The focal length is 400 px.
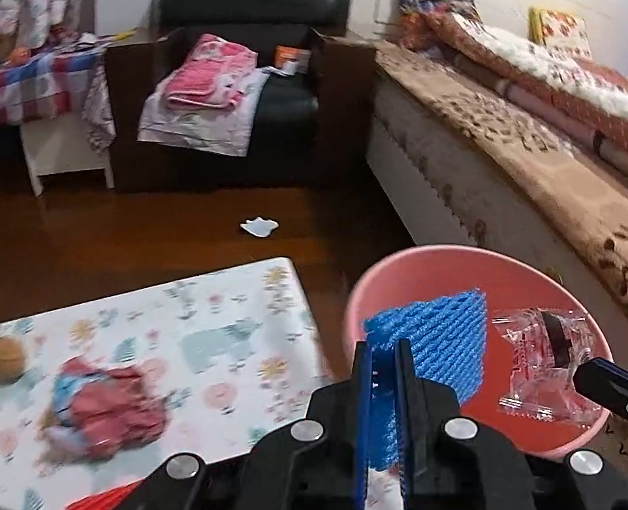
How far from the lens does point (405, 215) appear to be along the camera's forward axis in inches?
44.57

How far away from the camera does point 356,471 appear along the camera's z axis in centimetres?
7.1

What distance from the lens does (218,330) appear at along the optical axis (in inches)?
12.46

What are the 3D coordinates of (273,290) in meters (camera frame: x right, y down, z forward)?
(-0.035, 0.030, 0.346)

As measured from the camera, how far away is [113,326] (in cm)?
30.2

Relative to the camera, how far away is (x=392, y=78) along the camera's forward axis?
1.153 m

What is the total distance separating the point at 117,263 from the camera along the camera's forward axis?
111.0cm

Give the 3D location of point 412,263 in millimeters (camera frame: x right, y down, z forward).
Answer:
(89, 8, 355)

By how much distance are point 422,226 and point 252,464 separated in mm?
1016

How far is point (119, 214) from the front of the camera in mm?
1295

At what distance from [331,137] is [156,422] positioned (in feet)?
4.070

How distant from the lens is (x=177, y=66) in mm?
1372

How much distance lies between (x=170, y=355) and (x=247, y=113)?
1.066 meters

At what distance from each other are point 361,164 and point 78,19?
1404 millimetres

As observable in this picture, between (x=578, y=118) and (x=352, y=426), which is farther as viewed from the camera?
(x=578, y=118)

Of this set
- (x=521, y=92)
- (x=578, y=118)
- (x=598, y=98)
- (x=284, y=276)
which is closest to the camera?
(x=284, y=276)

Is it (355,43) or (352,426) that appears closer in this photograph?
(352,426)

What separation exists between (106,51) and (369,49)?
871 millimetres

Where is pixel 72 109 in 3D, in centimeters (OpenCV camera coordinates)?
(-87.5, -49.7, 117.2)

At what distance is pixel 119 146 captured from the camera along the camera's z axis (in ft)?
4.155

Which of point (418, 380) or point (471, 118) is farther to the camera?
point (471, 118)

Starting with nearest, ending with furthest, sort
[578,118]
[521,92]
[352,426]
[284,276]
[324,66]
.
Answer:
1. [352,426]
2. [284,276]
3. [578,118]
4. [521,92]
5. [324,66]

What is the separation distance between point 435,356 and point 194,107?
1223 mm
